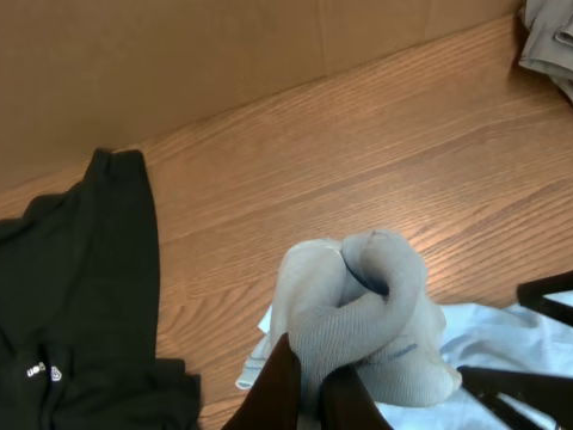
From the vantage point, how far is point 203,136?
0.57 metres

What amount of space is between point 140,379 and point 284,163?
12.71 inches

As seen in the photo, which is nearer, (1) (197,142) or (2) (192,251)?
(2) (192,251)

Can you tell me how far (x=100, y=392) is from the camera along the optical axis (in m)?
0.46

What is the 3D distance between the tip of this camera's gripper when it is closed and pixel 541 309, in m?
0.22

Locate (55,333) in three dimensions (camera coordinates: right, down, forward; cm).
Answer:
(-28.8, 14.9, 50.1)

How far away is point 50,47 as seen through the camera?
389 millimetres

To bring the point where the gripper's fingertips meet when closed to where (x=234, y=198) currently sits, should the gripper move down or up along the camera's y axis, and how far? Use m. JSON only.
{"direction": "up", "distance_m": 0.056}

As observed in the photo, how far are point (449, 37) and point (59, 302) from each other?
0.64 meters

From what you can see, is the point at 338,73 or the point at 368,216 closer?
the point at 368,216

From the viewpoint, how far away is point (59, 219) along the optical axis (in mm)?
542

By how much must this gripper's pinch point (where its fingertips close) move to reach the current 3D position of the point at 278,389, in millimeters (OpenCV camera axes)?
(-7, -4, -29)

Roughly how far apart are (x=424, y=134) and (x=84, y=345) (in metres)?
0.51

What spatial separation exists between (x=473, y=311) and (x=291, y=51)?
382 mm

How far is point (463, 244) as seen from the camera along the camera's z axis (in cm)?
45.9

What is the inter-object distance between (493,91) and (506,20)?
0.12 meters

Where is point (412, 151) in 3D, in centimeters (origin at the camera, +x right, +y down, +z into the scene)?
(16.8, -8.5, 50.6)

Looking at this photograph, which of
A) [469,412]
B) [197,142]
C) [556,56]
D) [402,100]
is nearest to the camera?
[469,412]

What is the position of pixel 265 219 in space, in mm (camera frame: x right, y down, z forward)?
(-27, 6, 516)

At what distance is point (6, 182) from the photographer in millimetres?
584

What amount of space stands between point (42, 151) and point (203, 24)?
295 mm

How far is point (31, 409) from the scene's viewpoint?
0.46 m

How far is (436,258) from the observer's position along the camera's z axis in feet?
1.51

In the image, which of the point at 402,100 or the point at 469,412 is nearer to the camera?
the point at 469,412

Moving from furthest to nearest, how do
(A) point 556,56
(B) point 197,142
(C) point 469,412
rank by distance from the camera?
(B) point 197,142 > (A) point 556,56 > (C) point 469,412

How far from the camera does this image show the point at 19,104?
44.9cm

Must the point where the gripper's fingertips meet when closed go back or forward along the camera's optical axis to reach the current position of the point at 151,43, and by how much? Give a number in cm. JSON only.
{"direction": "forward", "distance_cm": 32.2}
